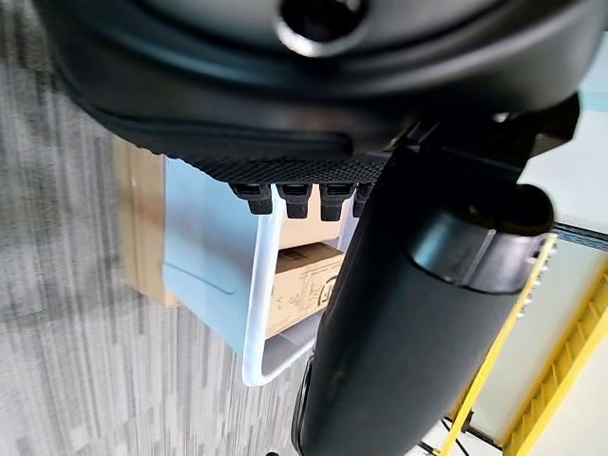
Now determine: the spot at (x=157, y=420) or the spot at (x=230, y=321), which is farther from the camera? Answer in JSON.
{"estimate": "spot at (x=157, y=420)"}
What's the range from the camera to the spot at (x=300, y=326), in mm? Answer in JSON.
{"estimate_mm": 580}
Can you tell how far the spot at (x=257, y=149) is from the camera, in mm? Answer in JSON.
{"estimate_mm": 57}
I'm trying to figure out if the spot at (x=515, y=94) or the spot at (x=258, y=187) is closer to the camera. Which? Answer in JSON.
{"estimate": "spot at (x=515, y=94)"}
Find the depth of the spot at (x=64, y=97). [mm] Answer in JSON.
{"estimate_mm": 517}
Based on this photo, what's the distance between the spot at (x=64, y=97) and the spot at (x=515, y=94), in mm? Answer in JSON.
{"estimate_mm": 721}
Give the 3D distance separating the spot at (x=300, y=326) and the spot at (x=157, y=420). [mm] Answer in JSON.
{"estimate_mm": 691}
